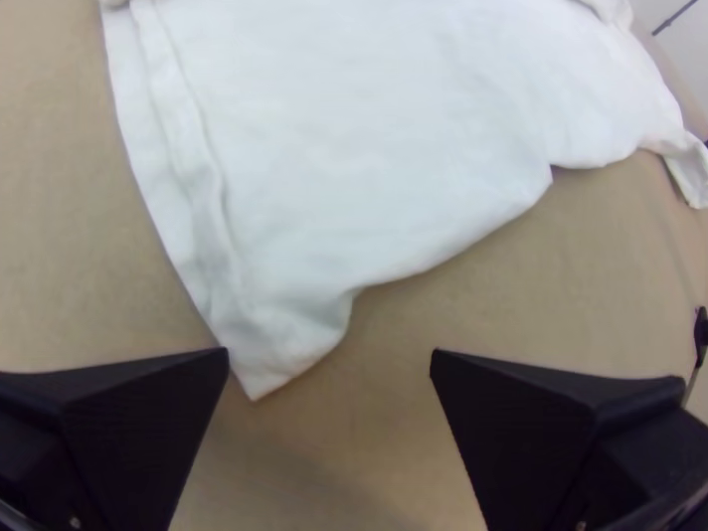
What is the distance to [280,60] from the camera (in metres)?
0.156

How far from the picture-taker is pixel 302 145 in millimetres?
148

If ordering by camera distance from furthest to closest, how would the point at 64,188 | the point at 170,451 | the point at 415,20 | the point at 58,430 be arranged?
the point at 415,20, the point at 64,188, the point at 170,451, the point at 58,430

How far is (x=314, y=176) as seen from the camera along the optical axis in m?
0.147

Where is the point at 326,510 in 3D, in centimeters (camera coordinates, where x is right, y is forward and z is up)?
(-1.0, 12.1, -10.6)

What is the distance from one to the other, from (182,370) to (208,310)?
0.183 ft

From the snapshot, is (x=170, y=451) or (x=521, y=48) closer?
(x=170, y=451)

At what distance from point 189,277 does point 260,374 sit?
0.158 ft

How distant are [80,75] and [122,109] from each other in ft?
0.175

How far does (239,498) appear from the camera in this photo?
4.49 inches

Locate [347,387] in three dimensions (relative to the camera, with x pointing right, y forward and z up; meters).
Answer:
(-0.002, 0.134, -0.050)

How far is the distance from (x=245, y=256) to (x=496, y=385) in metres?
0.104

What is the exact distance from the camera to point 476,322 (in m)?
0.152

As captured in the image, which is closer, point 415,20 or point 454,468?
point 454,468

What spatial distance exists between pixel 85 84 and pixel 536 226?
0.268 m

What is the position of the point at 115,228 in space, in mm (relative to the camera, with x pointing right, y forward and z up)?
(-103, 122, 17)

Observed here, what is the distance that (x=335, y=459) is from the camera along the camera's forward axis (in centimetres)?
12.7

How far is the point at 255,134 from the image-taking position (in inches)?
5.68

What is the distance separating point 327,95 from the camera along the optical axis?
15.7 cm

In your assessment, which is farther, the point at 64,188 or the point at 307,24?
the point at 307,24

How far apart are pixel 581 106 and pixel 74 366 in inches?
13.83

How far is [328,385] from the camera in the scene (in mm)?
132

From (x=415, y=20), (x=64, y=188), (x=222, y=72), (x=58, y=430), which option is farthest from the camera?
(x=415, y=20)
